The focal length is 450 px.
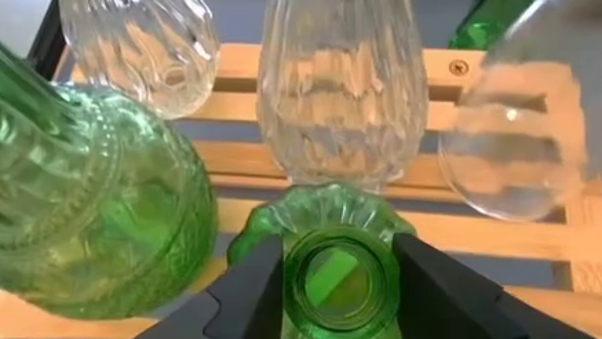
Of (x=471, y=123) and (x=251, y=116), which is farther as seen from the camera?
(x=251, y=116)

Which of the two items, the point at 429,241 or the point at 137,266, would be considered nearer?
the point at 137,266

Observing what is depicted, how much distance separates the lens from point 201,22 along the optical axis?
0.554 feet

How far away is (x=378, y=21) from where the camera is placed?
123mm

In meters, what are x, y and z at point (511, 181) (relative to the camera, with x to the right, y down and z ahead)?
(0.084, 0.005, 0.179)

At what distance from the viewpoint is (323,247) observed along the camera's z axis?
100mm

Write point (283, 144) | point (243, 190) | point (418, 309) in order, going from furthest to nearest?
point (243, 190), point (283, 144), point (418, 309)

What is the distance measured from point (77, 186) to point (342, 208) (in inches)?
2.55

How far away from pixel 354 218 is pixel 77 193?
6.8 cm

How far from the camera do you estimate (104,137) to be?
110mm

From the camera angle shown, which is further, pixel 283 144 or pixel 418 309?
pixel 283 144

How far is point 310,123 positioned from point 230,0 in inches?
13.44

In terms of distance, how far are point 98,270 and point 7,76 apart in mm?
56

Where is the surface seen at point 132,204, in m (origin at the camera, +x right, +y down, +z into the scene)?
(-0.045, 0.009, 0.118)

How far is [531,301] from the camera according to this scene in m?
0.163

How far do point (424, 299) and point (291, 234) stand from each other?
0.038 m

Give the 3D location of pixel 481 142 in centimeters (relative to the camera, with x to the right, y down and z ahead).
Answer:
(7.3, -1.1, 18.2)

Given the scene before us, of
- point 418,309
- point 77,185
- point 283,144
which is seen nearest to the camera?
point 418,309

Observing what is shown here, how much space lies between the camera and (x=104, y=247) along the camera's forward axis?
0.117 meters

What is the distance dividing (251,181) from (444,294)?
0.131 m

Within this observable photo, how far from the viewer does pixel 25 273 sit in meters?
0.112

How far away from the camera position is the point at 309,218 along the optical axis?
11.1 cm

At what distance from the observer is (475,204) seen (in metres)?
0.179
